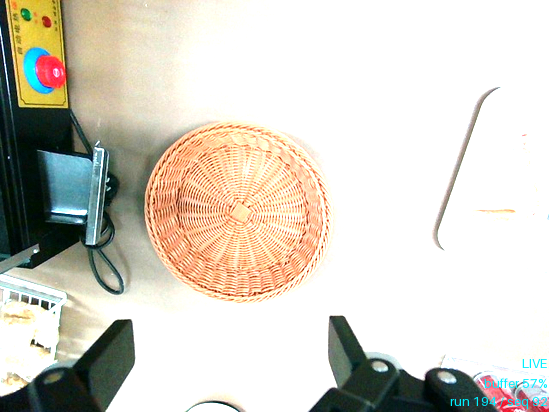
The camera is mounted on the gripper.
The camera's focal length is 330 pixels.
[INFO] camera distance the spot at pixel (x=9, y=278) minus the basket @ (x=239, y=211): 8.7 centimeters
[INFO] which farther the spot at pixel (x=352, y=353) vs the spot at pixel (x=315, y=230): The spot at pixel (x=315, y=230)
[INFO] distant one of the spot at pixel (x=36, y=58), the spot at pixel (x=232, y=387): The spot at pixel (x=232, y=387)
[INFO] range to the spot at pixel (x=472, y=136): 50.4 centimeters
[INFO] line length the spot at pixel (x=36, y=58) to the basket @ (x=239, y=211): 34.7 centimeters
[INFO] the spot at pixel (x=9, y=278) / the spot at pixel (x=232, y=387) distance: 48.5 centimeters
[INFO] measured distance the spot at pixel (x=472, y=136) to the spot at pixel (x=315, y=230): 27.9 centimeters
